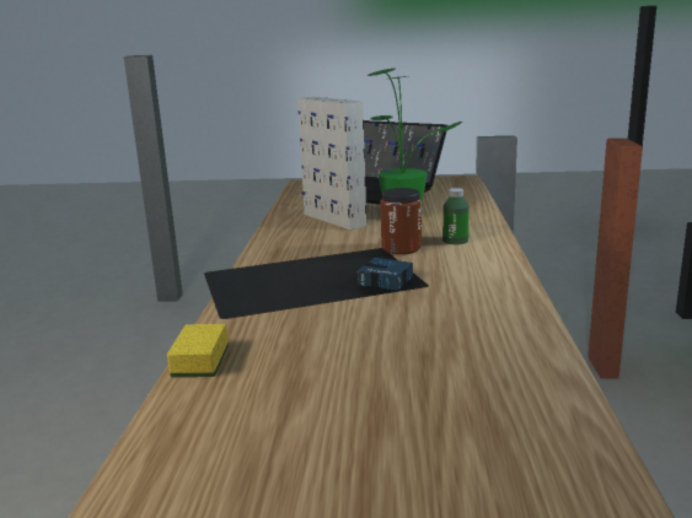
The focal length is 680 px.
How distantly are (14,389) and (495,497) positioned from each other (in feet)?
7.699

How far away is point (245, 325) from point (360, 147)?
618mm

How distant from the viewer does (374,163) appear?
6.810 feet

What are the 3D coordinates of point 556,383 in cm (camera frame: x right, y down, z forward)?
(28.0, 16.6, 90.3)

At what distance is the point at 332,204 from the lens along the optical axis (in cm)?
164.4

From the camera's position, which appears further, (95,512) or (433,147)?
(433,147)

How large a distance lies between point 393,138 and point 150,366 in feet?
4.497

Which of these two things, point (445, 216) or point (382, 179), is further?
point (382, 179)

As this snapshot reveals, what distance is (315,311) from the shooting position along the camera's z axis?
45.78 inches

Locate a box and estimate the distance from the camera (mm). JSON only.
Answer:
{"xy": [333, 160], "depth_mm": 1598}

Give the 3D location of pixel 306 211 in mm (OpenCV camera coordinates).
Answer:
(-101, -122, 1745)

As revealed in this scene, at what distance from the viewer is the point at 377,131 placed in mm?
2101

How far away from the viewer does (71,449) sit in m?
2.172

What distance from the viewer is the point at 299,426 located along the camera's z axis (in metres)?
0.830

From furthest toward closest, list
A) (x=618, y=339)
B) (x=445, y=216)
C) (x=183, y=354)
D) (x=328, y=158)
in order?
(x=618, y=339), (x=328, y=158), (x=445, y=216), (x=183, y=354)

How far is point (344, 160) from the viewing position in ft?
5.130

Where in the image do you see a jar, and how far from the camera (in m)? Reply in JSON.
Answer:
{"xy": [401, 221], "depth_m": 1.396}

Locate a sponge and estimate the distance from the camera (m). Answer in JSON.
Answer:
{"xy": [198, 350], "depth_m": 0.953}

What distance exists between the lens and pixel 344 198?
5.243ft

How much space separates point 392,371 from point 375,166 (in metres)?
1.204
